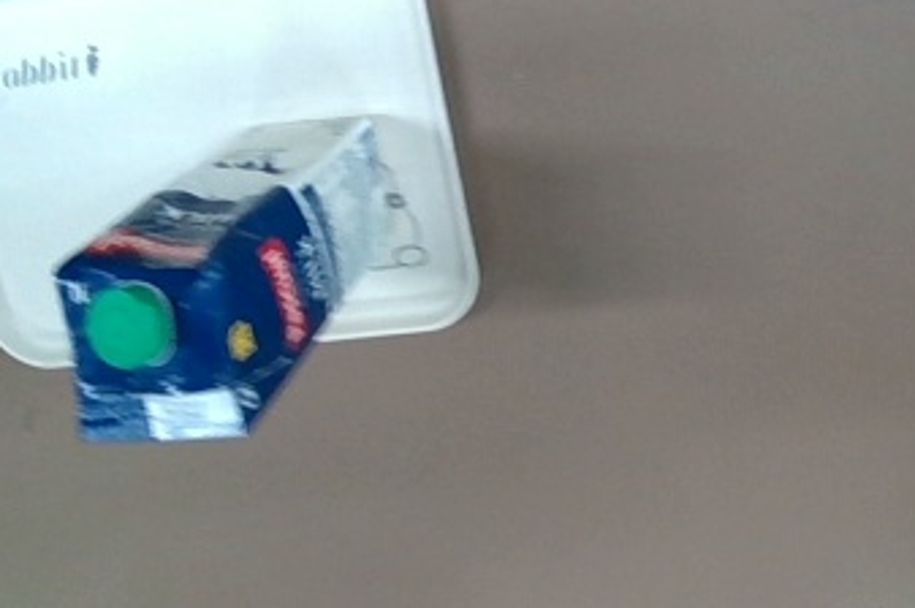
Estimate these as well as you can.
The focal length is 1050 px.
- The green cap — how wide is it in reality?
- 3.5 centimetres.
